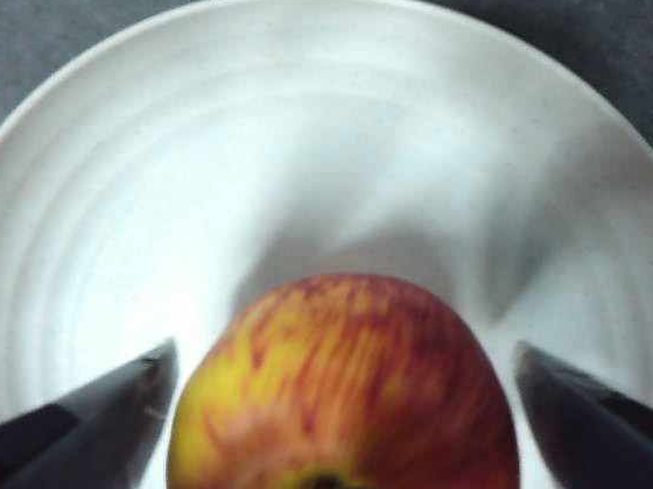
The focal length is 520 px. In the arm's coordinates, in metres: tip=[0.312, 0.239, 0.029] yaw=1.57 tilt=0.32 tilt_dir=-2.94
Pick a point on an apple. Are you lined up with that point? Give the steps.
Apple: at (345, 406)
Spot straight below the gripper: (348, 356)
Offset right in the picture ≈ 0.003 m
Offset up in the picture ≈ 0.004 m
Picture right, in the arm's axes = (cos(yaw), sin(yaw)) = (cos(1.57), sin(1.57)) = (0.001, 1.000)
Picture up, in the arm's axes = (-sin(yaw), cos(yaw)) = (-1.000, 0.001)
Move = offset right · picture right + offset up · picture up = 0.003 · (0.001, 1.000) + 0.004 · (-1.000, 0.001) = (-0.004, 0.003) m
New position = tip + move = (0.312, 0.239) + (-0.004, 0.003) = (0.308, 0.242) m
Distance to move = √((-0.004)² + 0.003²) = 0.005 m
Lined up (within 0.02 m)? 0.005 < 0.02, so yes
